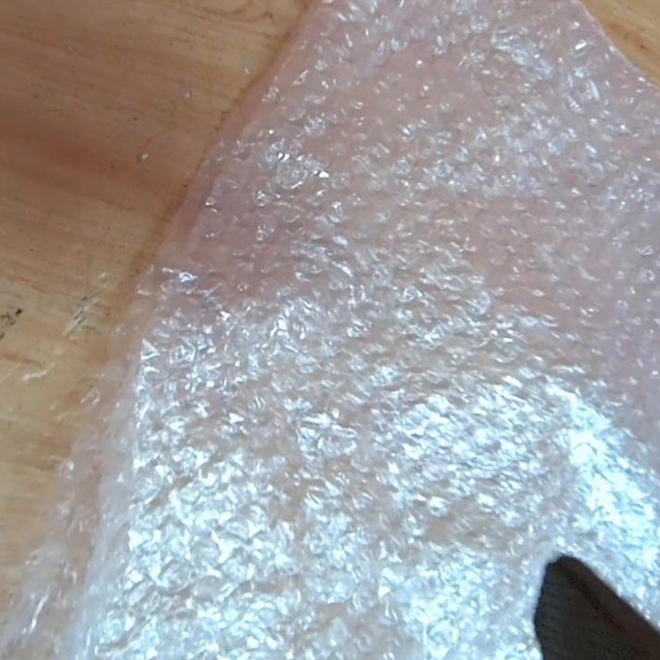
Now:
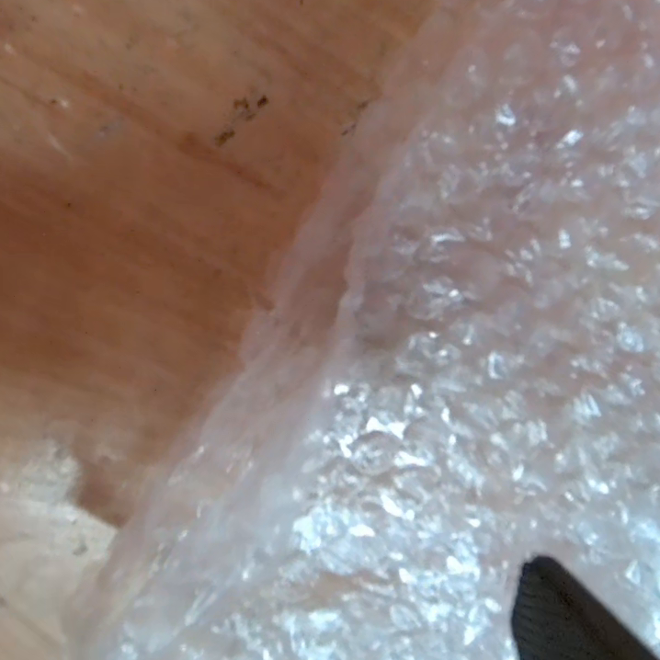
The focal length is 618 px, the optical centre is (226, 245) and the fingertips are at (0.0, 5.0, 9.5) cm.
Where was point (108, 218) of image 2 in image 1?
out of view
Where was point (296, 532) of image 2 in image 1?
[134, 650]
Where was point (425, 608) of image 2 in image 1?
out of view
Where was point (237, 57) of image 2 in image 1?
out of view
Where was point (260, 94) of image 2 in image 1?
[16, 308]
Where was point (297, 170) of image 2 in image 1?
[51, 347]
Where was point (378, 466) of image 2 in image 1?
[180, 584]
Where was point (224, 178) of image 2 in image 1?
[3, 363]
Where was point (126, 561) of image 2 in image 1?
out of view
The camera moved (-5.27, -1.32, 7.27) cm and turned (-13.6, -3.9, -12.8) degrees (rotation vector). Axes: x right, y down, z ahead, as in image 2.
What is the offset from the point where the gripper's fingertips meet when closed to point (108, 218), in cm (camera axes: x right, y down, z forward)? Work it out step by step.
In image 1: out of view, so can't triangulate
Estimated depth: about 10.8 cm
Right of the camera = (x - centre x) * depth / focal length = (108 - 226) * 10.8 / 618 = -2.1 cm
Down from the camera = (y - centre y) * depth / focal length = (218 - 245) * 10.8 / 618 = -0.5 cm
From the fingertips = (right, down, depth) - fingertips = (-2.1, -0.5, 10.8) - (0.0, 5.0, 9.5) = (-2.1, -5.5, 1.3) cm
Between the fingers? no
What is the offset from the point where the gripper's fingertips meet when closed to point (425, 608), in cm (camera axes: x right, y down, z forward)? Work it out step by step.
In image 1: out of view, so can't triangulate
Estimated depth: about 13.9 cm
Right of the camera: about 4.5 cm
Down from the camera: about 7.7 cm
From the fingertips = (right, down, depth) - fingertips = (4.5, 7.7, 13.9) - (0.0, 5.0, 9.5) = (4.5, 2.7, 4.4) cm
Between the fingers? no
